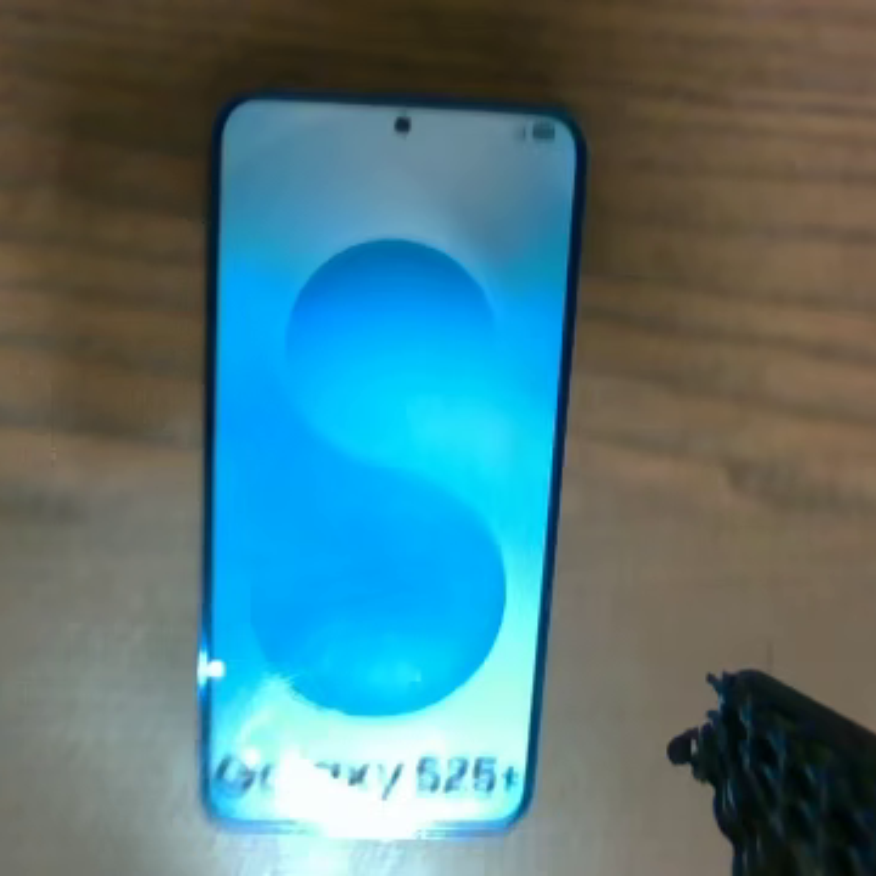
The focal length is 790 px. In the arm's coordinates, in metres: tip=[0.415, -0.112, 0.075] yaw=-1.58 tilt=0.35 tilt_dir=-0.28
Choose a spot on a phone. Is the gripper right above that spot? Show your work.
Phone: at (395, 210)
Spot straight below the gripper: (297, 560)
Offset right in the picture ≈ 0.018 m
Offset up in the picture ≈ 0.070 m
Picture right, in the arm's axes = (cos(yaw), sin(yaw)) = (cos(-1.58), sin(-1.58)) = (-0.009, -1.000)
Picture up, in the arm's axes = (-sin(yaw), cos(yaw)) = (1.000, -0.009)
Move = offset right × picture right + offset up × picture up = 0.018 × (-0.009, -1.000) + 0.070 × (1.000, -0.009) = (0.070, -0.019) m
Goal = tip + move = (0.415, -0.112) + (0.070, -0.019) = (0.485, -0.131) m
Distance to move = √(0.070² + (-0.019)²) = 0.073 m
Lined up (within 0.02 m)? 0.073 ≥ 0.02, so no
